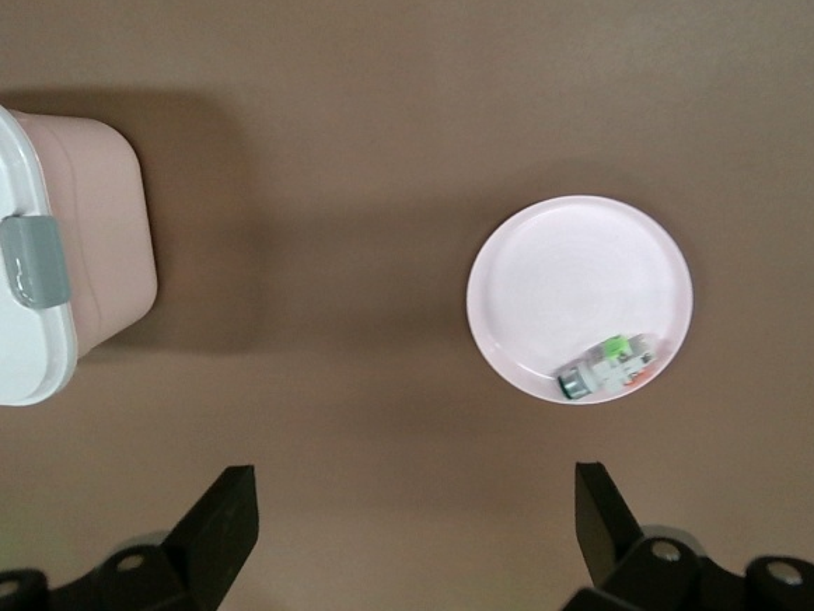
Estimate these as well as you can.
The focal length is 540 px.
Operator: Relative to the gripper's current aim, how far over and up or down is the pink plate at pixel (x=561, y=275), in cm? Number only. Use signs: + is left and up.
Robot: [-10.8, 2.6]
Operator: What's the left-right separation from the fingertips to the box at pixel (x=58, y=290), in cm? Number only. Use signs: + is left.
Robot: 26.8
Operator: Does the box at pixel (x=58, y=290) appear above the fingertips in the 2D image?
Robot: yes
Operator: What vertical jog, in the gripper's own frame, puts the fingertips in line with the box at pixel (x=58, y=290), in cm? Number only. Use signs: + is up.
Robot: 2.4
